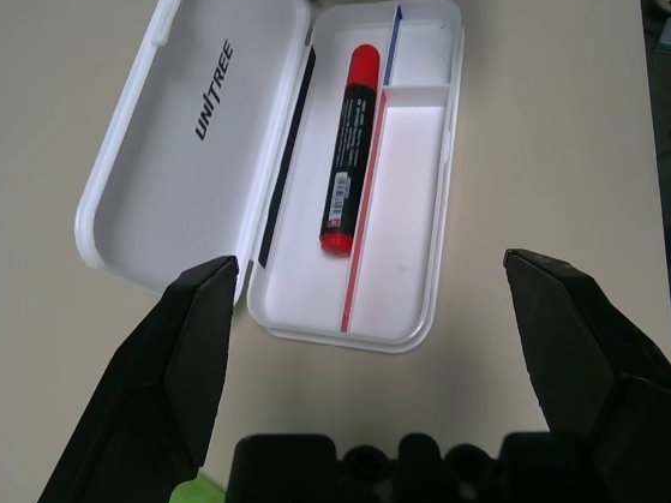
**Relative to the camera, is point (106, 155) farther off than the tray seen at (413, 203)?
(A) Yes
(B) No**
(B) No

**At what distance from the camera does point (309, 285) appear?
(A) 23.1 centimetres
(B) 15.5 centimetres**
(A) 23.1 centimetres

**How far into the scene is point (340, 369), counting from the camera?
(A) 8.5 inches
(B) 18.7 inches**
(A) 8.5 inches

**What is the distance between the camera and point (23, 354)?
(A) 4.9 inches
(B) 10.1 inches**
(B) 10.1 inches

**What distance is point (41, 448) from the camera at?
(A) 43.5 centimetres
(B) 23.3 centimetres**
(B) 23.3 centimetres

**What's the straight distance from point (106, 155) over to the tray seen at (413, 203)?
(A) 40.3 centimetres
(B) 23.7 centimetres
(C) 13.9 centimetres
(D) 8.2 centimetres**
(C) 13.9 centimetres

